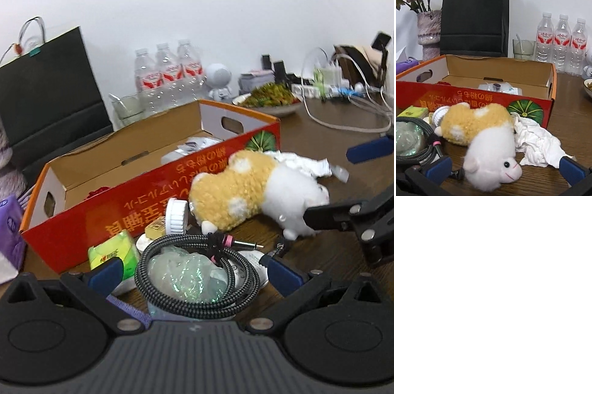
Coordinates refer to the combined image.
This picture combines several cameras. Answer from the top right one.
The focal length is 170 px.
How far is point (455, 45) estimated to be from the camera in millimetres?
616

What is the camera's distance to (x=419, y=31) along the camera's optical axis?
63.6 centimetres

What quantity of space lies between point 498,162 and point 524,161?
0.06m

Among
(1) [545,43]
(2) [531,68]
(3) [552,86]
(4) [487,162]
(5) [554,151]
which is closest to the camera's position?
(4) [487,162]

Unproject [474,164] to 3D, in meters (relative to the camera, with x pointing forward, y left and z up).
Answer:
(0.154, 0.020, -0.066)

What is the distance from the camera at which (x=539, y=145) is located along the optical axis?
0.667 ft

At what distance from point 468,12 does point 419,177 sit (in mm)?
604

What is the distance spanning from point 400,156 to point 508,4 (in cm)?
60.0

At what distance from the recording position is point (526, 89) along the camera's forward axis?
1.405ft

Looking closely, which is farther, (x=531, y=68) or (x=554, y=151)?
(x=531, y=68)

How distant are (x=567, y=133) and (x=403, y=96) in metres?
0.34

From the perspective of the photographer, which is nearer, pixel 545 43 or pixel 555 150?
pixel 555 150

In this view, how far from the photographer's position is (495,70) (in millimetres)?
475

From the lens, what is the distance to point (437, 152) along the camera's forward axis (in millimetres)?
200

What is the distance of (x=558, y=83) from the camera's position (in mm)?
491

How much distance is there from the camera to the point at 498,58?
18.04 inches

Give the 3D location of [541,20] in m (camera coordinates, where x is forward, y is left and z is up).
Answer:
(0.562, -0.174, 0.302)
